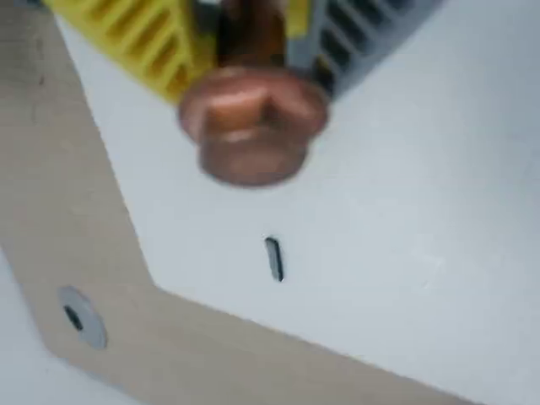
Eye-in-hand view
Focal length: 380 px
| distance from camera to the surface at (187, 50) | 9 cm |
